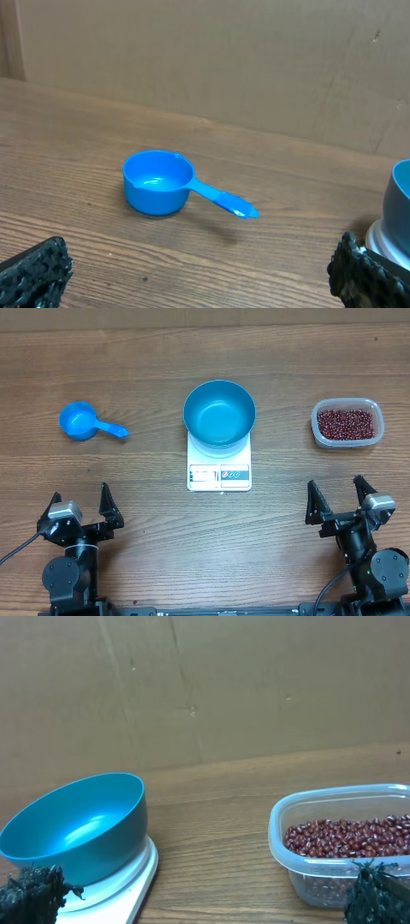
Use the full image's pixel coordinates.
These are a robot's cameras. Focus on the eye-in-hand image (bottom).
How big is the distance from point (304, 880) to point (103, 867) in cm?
19.9

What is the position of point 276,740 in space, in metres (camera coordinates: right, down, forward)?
(0.145, -0.060, 0.603)

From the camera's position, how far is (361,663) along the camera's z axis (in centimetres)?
51.5

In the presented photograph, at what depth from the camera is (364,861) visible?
0.23 meters

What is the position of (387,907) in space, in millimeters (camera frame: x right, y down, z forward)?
(48, 36, 77)

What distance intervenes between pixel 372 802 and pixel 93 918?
12.42 inches

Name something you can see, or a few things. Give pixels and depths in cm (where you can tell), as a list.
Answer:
- clear plastic tub (324, 889)
- white scale (116, 895): 31.9 cm
- cardboard wall (240, 683): 57.0 cm
- blue bowl (75, 830): 40.9 cm

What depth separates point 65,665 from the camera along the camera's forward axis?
2.037 feet

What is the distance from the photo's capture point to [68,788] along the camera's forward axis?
0.41 m

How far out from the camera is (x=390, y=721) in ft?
1.80

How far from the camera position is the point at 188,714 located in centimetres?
61.6

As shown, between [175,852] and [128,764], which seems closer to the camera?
[175,852]

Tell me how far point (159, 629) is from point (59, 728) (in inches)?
12.79

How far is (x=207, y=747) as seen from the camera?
63.8 cm

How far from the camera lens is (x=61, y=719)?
0.68m

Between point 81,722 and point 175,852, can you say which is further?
point 81,722

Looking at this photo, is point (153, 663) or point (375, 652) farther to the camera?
point (153, 663)

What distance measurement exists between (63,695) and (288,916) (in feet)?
2.02
